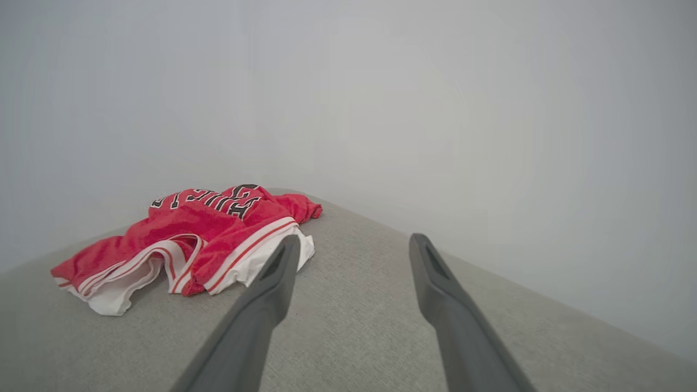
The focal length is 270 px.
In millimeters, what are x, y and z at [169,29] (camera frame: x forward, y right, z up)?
(608, -415, 388)

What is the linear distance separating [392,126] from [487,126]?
0.566 ft

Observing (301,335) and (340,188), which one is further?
(340,188)

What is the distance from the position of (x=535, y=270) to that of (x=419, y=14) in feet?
1.552

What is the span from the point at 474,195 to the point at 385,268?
230 millimetres

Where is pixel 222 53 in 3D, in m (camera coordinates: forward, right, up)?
(0.704, -0.331, 0.378)

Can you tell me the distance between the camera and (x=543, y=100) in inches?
14.88

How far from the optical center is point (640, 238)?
0.346 meters

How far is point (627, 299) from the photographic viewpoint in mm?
370

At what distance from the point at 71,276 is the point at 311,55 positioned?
0.569 m

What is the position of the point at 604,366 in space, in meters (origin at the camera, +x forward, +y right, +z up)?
(0.229, 0.234, -0.156)

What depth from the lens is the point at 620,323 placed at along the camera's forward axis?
14.97 inches

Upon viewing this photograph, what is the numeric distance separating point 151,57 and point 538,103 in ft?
2.574

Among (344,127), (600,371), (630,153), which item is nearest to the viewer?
(600,371)

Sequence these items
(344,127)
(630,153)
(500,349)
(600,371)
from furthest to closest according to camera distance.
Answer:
(344,127) > (630,153) > (600,371) > (500,349)

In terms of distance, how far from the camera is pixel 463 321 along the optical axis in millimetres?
68

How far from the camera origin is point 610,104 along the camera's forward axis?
0.335 m

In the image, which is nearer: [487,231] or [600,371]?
[600,371]

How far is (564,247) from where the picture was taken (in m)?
0.405

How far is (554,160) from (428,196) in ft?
0.679

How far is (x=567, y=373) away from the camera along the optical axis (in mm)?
223

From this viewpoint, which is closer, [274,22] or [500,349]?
[500,349]

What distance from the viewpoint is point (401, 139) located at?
529 mm
